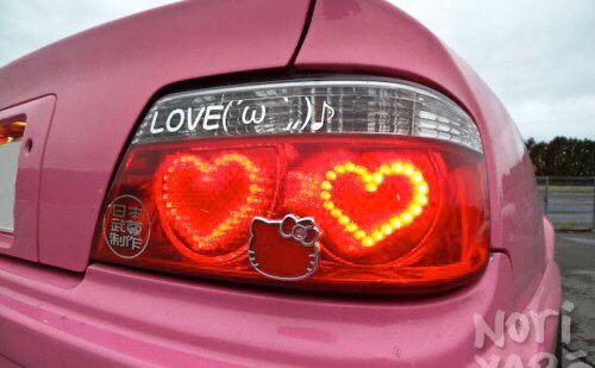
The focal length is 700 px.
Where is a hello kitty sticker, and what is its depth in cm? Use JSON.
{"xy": [283, 248], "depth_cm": 69.8}
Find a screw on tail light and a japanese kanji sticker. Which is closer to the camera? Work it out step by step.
Screw on tail light: at (313, 174), depth: about 70.5 cm
Japanese kanji sticker: at (126, 226), depth: about 81.0 cm
Compare the depths: 70.5 < 81.0
Closer to the camera: screw on tail light
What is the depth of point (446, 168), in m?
0.707
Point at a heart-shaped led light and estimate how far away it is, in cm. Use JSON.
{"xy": [211, 199], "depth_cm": 74.1}
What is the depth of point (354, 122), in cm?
70.6
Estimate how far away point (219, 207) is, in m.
0.736
